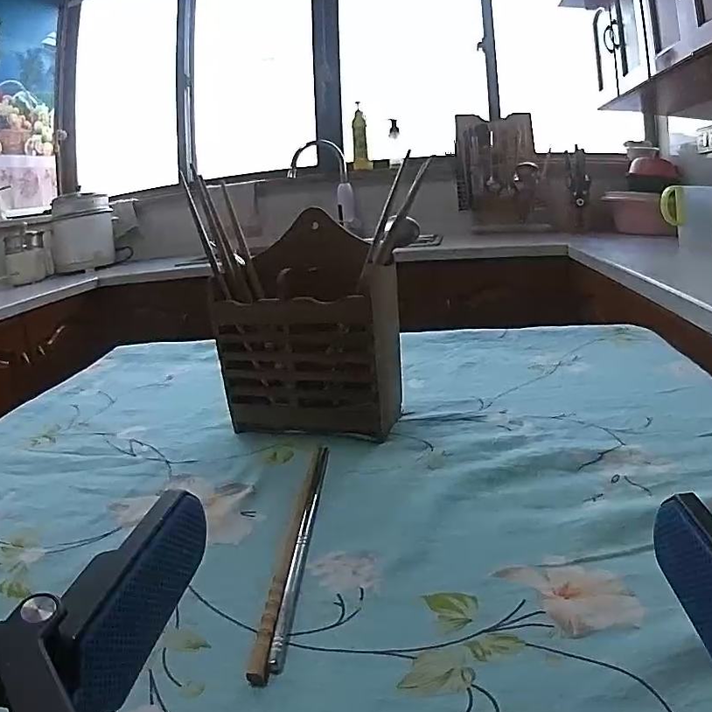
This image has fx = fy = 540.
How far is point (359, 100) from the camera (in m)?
1.99
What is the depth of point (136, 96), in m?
2.01
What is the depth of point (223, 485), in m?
0.35
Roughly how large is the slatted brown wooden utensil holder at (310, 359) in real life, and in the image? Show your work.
Physical size ~ 18.9 cm
Edges: (300, 213), (309, 431)
Size in pixels = sqrt((309 - 300)**2 + (431 - 213)**2) = 218 px
